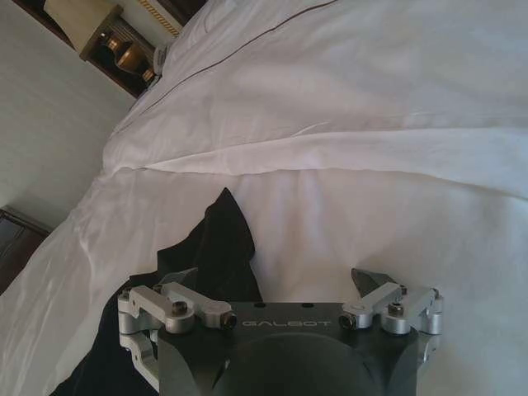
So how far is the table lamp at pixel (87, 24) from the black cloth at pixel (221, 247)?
87.0 inches

